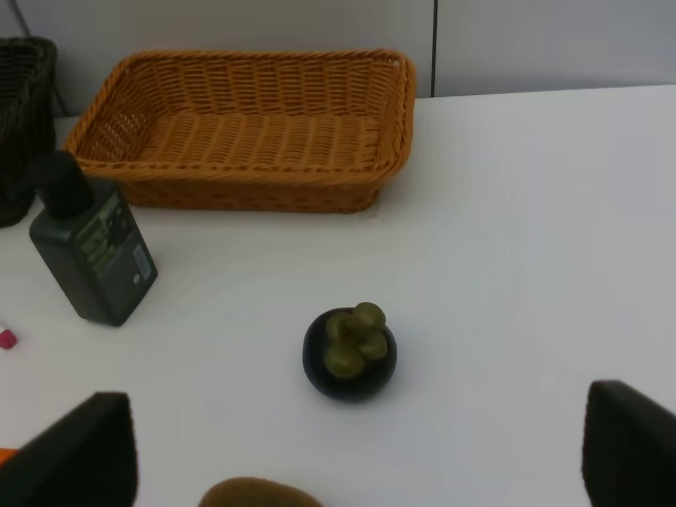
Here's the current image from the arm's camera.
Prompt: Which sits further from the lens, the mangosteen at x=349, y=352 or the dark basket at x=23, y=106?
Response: dark basket

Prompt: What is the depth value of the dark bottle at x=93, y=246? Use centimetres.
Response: 44.2

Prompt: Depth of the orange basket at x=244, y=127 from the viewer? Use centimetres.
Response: 67.9

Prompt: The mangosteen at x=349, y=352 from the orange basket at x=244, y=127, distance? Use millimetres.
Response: 356

